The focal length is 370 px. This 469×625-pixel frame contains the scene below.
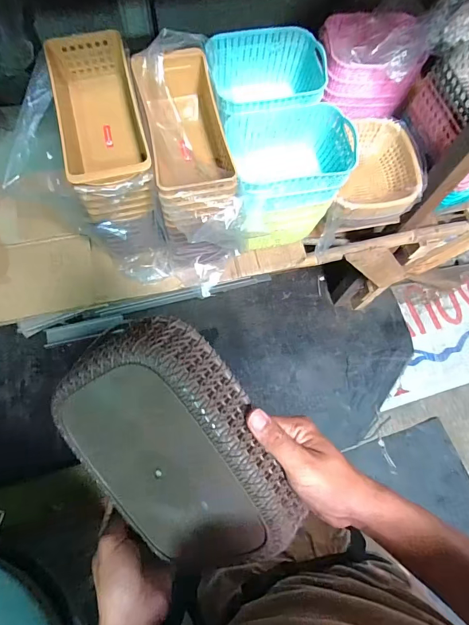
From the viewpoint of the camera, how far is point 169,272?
0.896m

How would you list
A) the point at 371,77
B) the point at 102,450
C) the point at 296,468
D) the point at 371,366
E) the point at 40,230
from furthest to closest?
the point at 371,366
the point at 40,230
the point at 371,77
the point at 102,450
the point at 296,468

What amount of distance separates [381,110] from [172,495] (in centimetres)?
97.1

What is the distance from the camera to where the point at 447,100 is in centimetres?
81.8

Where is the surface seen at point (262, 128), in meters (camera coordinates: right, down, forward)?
(0.056, -0.365, 0.738)

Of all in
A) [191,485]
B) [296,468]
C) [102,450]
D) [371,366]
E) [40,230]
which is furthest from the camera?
[371,366]

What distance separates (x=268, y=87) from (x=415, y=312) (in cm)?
108.1

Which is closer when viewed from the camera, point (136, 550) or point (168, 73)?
point (136, 550)

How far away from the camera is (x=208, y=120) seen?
0.704 metres

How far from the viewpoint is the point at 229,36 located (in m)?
0.751

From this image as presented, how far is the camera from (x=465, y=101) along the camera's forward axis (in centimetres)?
78.6

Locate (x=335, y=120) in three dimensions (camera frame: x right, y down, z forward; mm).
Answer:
(195, -373, 720)

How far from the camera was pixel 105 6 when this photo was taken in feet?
3.068

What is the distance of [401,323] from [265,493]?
1371 millimetres

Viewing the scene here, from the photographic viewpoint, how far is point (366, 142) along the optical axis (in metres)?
0.929

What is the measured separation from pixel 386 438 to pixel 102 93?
1344mm

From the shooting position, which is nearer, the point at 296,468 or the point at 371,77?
the point at 296,468

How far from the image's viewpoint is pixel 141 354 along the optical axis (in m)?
0.301

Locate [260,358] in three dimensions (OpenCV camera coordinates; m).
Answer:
(0.098, 0.176, 1.431)

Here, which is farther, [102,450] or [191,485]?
[191,485]

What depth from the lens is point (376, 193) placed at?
3.031 feet

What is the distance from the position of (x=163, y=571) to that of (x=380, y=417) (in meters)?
1.174

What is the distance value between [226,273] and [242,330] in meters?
0.600
